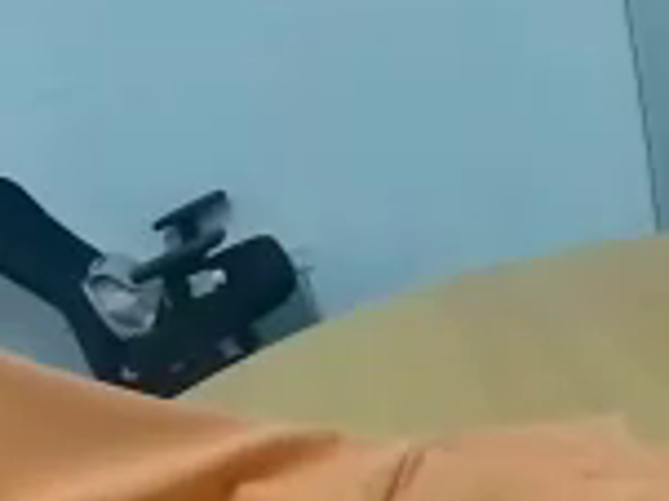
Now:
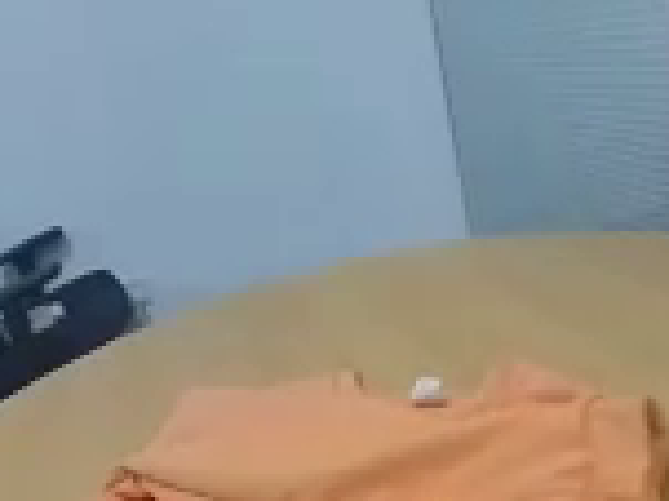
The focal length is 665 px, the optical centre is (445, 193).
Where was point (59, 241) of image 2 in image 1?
[222, 205]
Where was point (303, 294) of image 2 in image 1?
[519, 292]
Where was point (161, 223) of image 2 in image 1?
[330, 187]
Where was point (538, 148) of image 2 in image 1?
out of view
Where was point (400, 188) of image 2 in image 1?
[579, 160]
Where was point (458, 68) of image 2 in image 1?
[648, 31]
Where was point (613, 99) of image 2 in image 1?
out of view
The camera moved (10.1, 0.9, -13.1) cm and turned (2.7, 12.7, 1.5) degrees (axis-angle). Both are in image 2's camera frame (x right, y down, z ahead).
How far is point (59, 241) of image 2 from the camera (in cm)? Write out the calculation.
Same point in image 1: (222, 205)
Lens distortion: too large to triangulate
Depth ≈ 190.3 cm
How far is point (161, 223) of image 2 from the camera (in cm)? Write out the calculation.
Same point in image 1: (330, 187)
Lens distortion: too large to triangulate
Depth ≈ 199.8 cm
